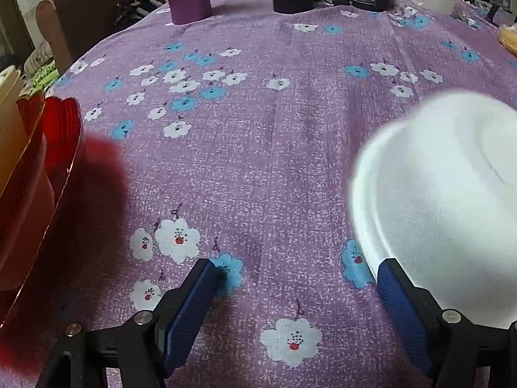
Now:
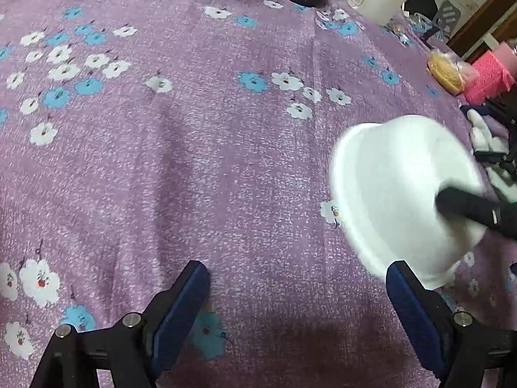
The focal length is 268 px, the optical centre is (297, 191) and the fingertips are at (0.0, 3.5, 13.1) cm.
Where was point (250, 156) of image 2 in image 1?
[369, 124]
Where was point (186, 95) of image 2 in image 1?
[305, 85]
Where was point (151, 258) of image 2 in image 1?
[306, 208]
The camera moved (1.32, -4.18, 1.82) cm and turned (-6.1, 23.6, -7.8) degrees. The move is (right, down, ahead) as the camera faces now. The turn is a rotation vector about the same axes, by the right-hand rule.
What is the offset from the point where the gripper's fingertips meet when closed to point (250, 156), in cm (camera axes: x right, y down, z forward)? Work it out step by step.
Same point in image 1: (369, 124)
Lens distortion: small
Without the rotation = (369, 124) rotated by (6.1, -23.6, 7.8) degrees = (268, 98)
Disparity in y = 98 - 156 = -58 px
Pixels from centre = 98 - 191 = -93 px
Depth = (focal length * move down - pixels from centre * move ahead) / disparity = (268 * (-4.18) - (-93) * 1.82) / (-58) = (-1120.24 - (-169.26)) / (-58) = -950.98 / (-58) = 16.4 cm
Right of the camera = (x - centre x) * depth / focal length = (250 - 297) * 16.4 / 268 = -2.9 cm
Down from the camera = (y - centre y) * depth / focal length = (156 - 191) * 16.4 / 268 = -2.1 cm
From the fingertips = (right, down, depth) - fingertips = (-2.9, -2.1, 16.4) - (0.0, 3.5, 13.1) = (-2.9, -5.6, 3.3) cm
Would closing now pinch that exact spot? no
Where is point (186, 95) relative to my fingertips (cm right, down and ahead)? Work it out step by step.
Same point in image 1: (305, 85)
Lens distortion: too large to triangulate
Depth ≈ 16.1 cm
Right of the camera ≈ -7.4 cm
Down from the camera ≈ -6.5 cm
From the fingertips = (right, down, depth) - fingertips = (-7.4, -6.5, 16.1) - (0.0, 3.5, 13.1) = (-7.4, -10.0, 3.0) cm
Would closing now pinch that exact spot? no
